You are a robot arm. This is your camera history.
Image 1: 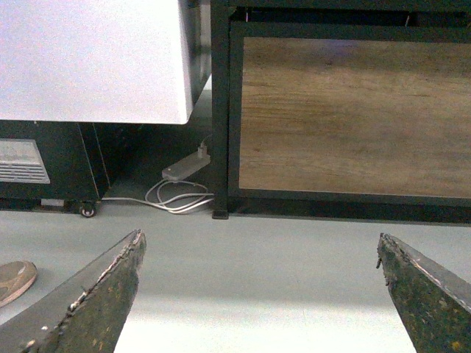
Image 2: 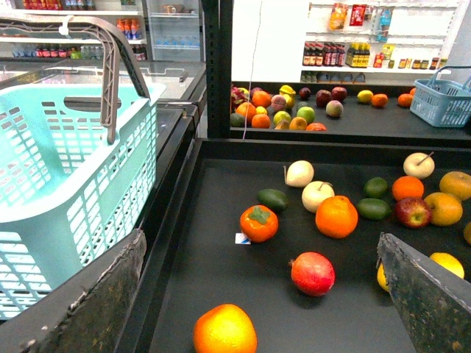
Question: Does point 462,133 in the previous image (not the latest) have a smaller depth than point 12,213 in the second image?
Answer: Nope.

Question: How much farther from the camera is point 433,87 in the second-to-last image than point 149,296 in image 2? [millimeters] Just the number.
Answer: 210

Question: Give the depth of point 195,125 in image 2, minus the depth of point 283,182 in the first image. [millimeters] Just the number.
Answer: 161

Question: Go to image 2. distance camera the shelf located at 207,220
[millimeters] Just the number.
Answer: 753

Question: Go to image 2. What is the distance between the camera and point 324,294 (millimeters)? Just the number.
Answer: 568

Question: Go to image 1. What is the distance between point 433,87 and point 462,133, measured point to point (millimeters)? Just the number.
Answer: 156

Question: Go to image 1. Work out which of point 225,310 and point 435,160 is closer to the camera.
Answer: point 225,310

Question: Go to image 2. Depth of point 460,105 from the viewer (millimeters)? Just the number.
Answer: 1309

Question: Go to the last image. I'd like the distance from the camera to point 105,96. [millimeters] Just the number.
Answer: 311

